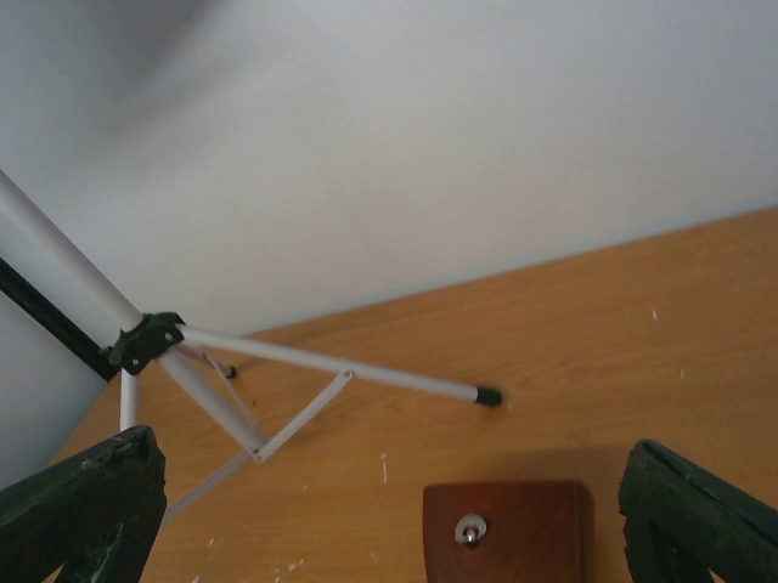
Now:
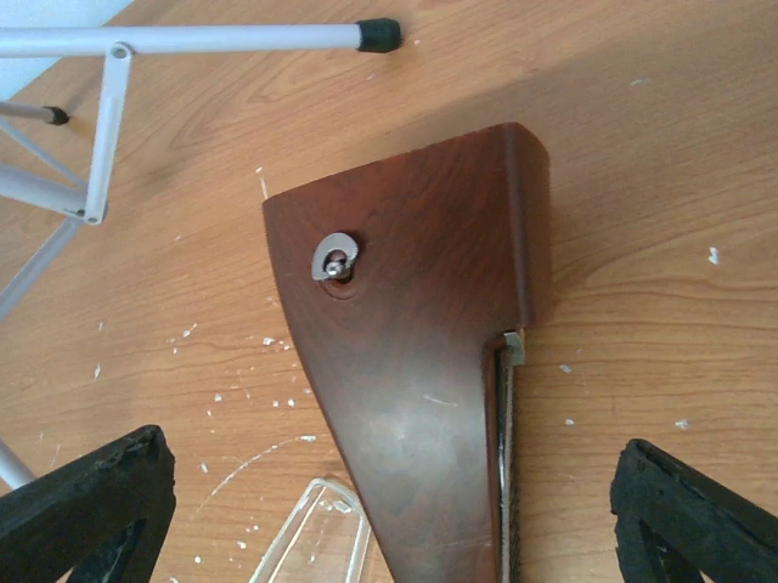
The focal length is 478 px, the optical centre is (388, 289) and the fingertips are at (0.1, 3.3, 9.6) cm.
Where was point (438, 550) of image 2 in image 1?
out of view
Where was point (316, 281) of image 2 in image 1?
[456, 541]
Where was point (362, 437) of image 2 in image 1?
out of view
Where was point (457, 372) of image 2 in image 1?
out of view
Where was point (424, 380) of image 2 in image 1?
out of view
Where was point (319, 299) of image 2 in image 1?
[454, 554]
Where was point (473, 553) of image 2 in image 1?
out of view
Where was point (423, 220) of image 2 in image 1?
[525, 521]
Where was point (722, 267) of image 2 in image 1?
out of view
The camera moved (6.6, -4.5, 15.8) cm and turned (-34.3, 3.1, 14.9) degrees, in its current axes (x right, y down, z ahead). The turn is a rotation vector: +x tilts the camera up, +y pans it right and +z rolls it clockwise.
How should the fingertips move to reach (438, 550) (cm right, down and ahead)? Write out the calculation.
Same point in image 1: out of view, so can't triangulate
Depth ≈ 16.8 cm
Right of the camera = (x − centre x) × depth ÷ focal length = (438 − 388) × 16.8 ÷ 478 = 1.8 cm
Down from the camera = (y − centre y) × depth ÷ focal length = (550 − 289) × 16.8 ÷ 478 = 9.2 cm
Offset = (right, down, depth) − fingertips = (1.8, 9.2, 16.8) − (0.1, 3.3, 9.6) = (1.7, 5.9, 7.2) cm
Between the fingers? no
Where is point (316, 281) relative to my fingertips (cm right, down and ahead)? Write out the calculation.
Same point in image 1: (456, 541)
Lens distortion: small
With the camera's turn undone = (456, 541) rotated by (34.3, -3.1, -14.9) degrees = (444, 217)
Disparity in x = 444 − 316 = 128 px
Pixels from centre = 444 − 388 = 56 px
Depth = (focal length × move right − pixels from centre × move ahead) ÷ disparity = (478 × 6.6 − 56 × 15.8) ÷ 128 = (3154.8 − 884.8) ÷ 128 = 2270 ÷ 128 = 17.7 cm
Right of the camera = (x − centre x) × depth ÷ focal length = (316 − 388) × 17.7 ÷ 478 = -2.7 cm
Down from the camera = (y − centre y) × depth ÷ focal length = (281 − 289) × 17.7 ÷ 478 = -0.3 cm
Offset = (right, down, depth) − fingertips = (-2.7, -0.3, 17.7) − (0.1, 3.3, 9.6) = (-2.8, -3.6, 8.1) cm
Between the fingers? no
